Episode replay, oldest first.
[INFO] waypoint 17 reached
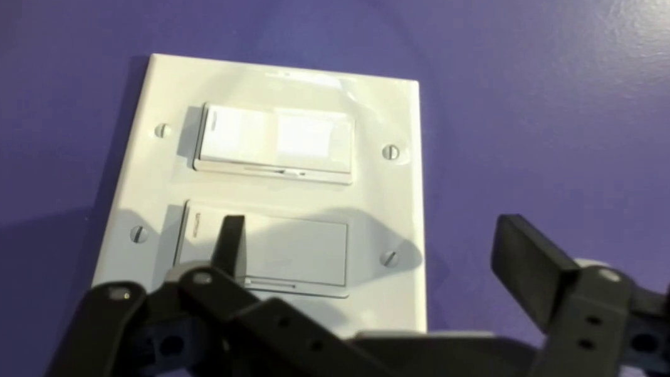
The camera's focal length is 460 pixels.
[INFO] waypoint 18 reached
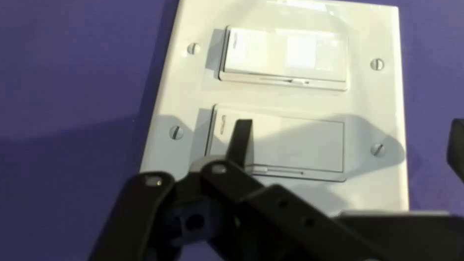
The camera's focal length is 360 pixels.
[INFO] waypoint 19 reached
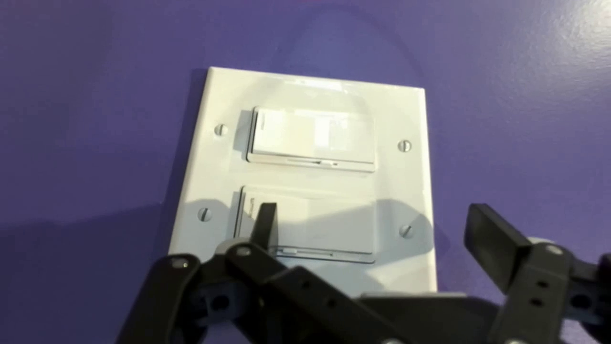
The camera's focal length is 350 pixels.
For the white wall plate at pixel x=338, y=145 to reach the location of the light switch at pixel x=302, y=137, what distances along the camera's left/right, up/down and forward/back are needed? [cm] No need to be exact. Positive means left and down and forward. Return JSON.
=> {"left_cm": 2, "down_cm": 0, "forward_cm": 0}
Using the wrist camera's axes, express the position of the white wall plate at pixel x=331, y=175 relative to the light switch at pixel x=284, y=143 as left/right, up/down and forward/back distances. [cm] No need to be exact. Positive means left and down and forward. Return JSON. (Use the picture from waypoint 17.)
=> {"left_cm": -2, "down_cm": 1, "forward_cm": -1}
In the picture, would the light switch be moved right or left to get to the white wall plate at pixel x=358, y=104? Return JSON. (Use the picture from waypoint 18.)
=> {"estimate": "right"}
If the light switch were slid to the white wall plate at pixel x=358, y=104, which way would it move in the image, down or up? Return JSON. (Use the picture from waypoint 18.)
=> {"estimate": "down"}
